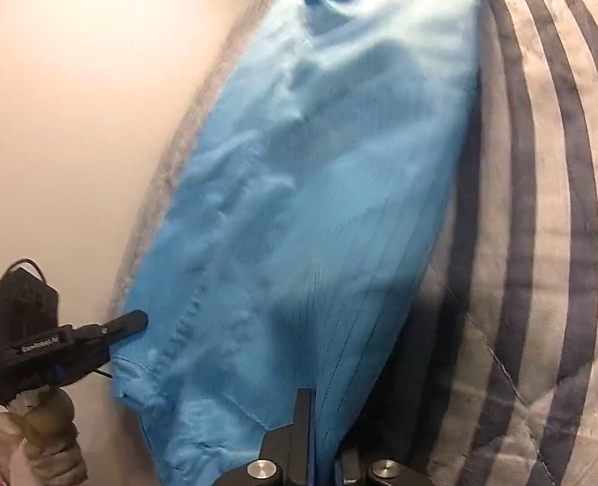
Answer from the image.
Q1. Quick one: depth of the spot at pixel x=323, y=116? Answer in a sentence.
A1. The image puts the spot at pixel x=323, y=116 at a depth of 7.6 inches.

Q2. I want to know how far the spot at pixel x=402, y=387 is from the camera. Answer in a sentence.
A2. From where the picture was taken, the spot at pixel x=402, y=387 is about 4.5 inches away.

Q3. Who's farther from the camera here, the spot at pixel x=562, y=237 or the spot at pixel x=94, y=54? Answer in a sentence.
A3. Between the spot at pixel x=94, y=54 and the spot at pixel x=562, y=237, the one that lies farther from the camera is the spot at pixel x=94, y=54.

Q4. What's the camera depth reading for the spot at pixel x=556, y=116? Answer in a sentence.
A4. In this image, the depth of the spot at pixel x=556, y=116 is roughly 4.0 inches.

Q5. Camera-to-spot at pixel x=397, y=437 range? Answer in a sentence.
A5. The spot at pixel x=397, y=437 appears at a camera distance of 4.2 inches.

Q6. For this image, determine the depth of the spot at pixel x=106, y=117. Answer in a sentence.
A6. The spot at pixel x=106, y=117 appears at a camera distance of 19.8 inches.

